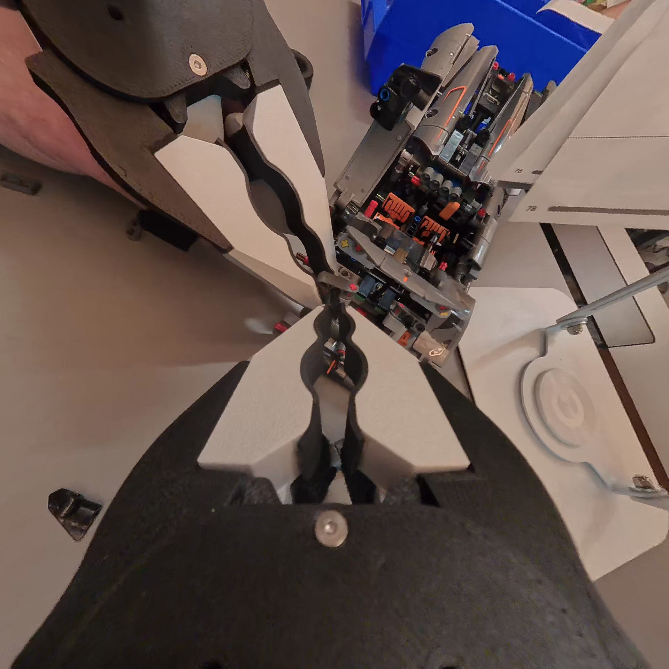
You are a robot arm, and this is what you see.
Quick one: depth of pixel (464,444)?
6.8cm
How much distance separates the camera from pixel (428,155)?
20.0cm
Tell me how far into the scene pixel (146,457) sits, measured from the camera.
6.4cm
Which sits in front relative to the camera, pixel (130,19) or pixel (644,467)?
pixel (130,19)
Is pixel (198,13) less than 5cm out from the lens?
no
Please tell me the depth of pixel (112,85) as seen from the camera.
8.8cm
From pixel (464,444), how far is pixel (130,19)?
15.8cm
